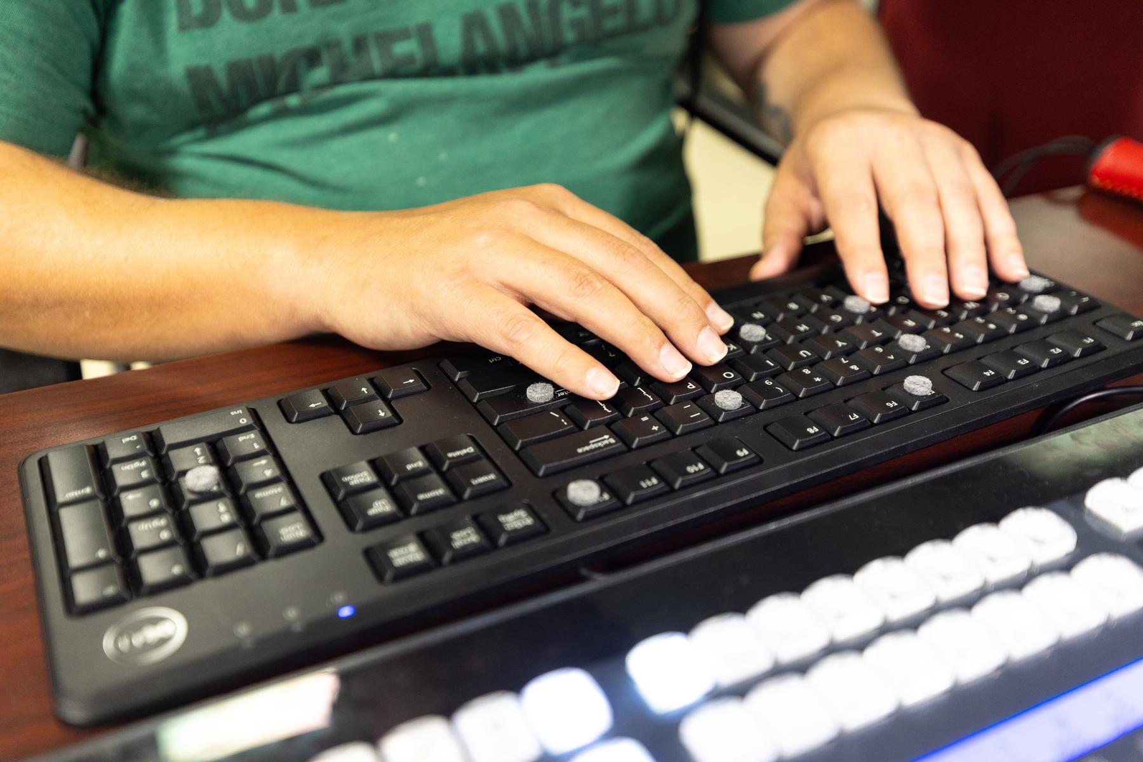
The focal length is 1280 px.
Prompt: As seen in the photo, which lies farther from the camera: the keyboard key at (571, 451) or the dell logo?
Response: The keyboard key is farther.

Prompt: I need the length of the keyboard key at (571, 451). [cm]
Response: close to 3.3 cm

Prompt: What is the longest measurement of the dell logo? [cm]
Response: I make the dell logo about 2.4 cm.

